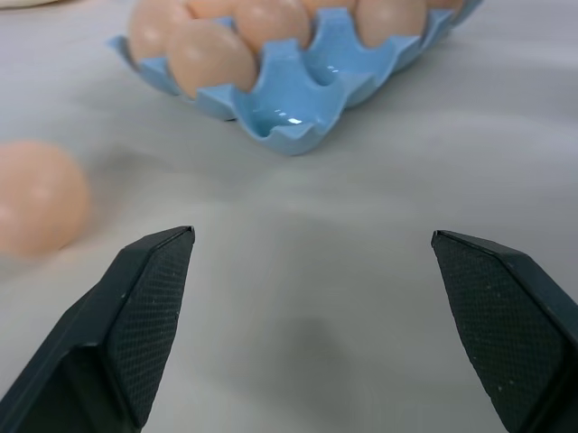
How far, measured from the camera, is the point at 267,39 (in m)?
0.169

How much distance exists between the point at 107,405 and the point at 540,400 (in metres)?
0.075

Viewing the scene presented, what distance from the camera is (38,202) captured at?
5.15 inches

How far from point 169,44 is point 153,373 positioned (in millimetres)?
142

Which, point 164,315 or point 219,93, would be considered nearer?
point 164,315

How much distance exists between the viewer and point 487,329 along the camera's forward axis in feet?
0.247

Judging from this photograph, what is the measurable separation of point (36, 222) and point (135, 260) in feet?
0.297

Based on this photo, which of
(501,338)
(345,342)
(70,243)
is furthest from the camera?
(70,243)

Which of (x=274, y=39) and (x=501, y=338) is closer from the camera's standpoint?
(x=501, y=338)

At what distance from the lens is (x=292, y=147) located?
0.561ft

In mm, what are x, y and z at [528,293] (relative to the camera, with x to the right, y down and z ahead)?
(44, 14, 65)

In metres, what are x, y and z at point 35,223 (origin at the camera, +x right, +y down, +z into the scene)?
(-0.097, 0.002, 0.134)

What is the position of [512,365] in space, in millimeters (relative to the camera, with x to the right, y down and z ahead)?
(43, 28, 67)

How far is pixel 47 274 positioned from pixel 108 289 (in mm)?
97

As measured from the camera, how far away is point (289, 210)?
0.155 meters

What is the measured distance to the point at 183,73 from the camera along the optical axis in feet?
0.517

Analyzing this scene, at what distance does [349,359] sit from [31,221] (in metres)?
0.126

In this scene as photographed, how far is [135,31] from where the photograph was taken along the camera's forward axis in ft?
0.596

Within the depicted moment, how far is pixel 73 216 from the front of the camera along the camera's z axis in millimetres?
144

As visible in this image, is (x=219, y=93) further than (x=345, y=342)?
Yes

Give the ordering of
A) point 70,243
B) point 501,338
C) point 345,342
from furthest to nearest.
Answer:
point 70,243 → point 345,342 → point 501,338

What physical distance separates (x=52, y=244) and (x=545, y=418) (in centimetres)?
16.4

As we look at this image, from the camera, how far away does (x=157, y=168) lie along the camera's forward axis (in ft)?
0.593
